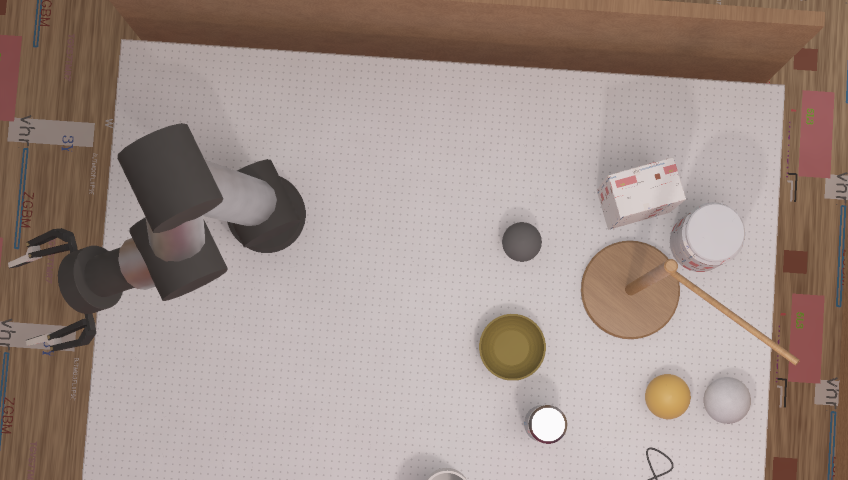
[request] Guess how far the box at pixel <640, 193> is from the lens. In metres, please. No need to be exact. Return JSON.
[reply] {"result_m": 2.3}
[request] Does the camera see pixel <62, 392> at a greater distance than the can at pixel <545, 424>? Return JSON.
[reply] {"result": true}
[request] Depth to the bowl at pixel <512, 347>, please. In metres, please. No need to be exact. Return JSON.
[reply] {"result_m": 2.5}
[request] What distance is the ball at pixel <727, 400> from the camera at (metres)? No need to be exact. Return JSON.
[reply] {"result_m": 2.4}
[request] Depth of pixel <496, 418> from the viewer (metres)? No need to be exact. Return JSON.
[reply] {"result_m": 2.5}
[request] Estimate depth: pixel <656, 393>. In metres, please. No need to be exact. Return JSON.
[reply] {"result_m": 2.4}
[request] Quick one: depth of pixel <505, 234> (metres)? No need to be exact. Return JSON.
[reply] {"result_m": 2.5}
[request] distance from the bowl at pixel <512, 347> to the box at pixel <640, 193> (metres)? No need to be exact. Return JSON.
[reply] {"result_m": 0.3}
